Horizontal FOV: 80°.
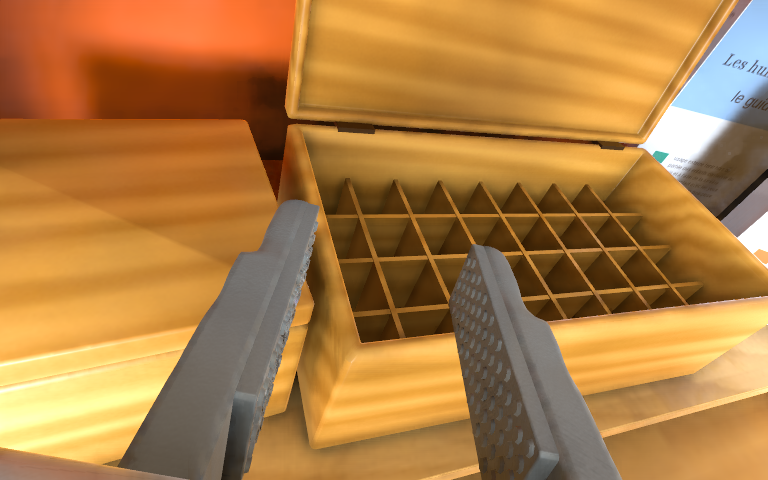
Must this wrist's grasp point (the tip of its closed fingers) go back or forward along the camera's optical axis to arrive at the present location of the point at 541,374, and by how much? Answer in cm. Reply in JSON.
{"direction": "back", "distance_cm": 5.7}

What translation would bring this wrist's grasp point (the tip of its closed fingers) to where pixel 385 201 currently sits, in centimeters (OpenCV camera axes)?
(0.0, -2.8, 19.3)

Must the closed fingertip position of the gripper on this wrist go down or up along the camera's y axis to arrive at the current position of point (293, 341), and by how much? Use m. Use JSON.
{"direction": "down", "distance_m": 0.044}

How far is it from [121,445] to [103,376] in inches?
2.52

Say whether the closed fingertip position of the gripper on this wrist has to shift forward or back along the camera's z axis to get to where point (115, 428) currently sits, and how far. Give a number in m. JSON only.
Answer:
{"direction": "forward", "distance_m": 0.047}

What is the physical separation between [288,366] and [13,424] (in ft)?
0.330

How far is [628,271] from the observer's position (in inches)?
13.97

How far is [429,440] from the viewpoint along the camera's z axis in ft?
0.861

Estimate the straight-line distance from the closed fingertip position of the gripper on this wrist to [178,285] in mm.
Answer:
85

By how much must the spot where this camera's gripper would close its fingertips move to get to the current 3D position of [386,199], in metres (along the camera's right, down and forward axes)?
(0.001, -0.029, 0.192)

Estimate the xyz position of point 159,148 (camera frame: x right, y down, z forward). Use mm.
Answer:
(-108, -44, 222)

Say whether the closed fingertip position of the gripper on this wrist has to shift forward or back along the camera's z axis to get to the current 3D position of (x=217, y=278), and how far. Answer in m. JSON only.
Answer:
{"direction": "forward", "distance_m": 0.034}

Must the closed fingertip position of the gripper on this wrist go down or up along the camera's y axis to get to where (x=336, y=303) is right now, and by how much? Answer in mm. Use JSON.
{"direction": "down", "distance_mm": 27}

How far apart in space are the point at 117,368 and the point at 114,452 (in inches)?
2.87

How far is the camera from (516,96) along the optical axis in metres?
0.325

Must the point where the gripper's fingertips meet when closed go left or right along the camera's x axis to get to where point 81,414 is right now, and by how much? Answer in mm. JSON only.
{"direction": "left", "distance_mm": 116}

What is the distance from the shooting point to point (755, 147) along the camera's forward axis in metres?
0.448

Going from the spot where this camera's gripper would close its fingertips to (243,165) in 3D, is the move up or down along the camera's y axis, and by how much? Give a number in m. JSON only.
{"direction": "up", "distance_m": 0.037}

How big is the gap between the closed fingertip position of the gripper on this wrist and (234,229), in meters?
0.085

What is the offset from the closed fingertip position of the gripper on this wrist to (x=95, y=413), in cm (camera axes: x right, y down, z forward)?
(-11.3, 6.8, 3.2)
